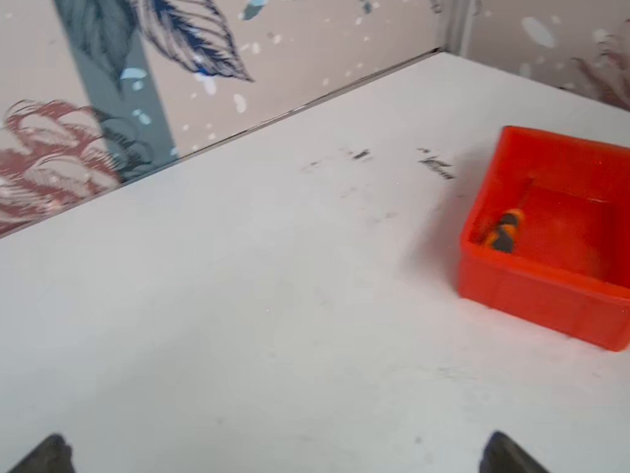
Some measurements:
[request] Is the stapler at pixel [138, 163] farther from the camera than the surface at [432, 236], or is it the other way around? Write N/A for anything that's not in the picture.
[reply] N/A
[request] When you look at this picture and think about how far things are from the camera, which would you say is nearer, the surface at [375, 42] or the surface at [265, 31]?
[reply] the surface at [265, 31]
[request] Any bin in view? (yes/no)
[reply] yes
